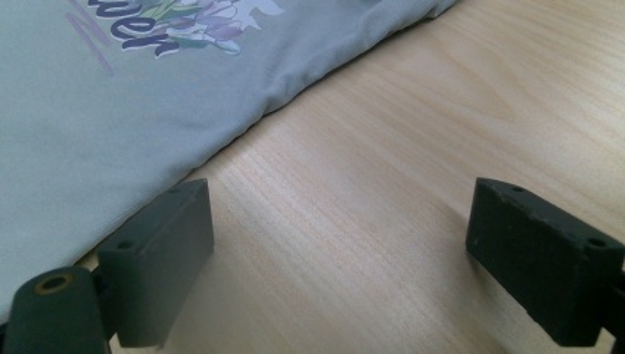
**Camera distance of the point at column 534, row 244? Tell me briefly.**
Close to 2.6 inches.

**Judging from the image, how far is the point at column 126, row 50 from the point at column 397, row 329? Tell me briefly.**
Roughly 6.2 inches.

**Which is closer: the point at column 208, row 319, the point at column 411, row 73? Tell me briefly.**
The closer one is the point at column 208, row 319.

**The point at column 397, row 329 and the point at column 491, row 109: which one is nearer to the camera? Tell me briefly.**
It looks like the point at column 397, row 329 is nearer.

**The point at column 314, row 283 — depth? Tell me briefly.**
Somewhere near 3.8 inches.

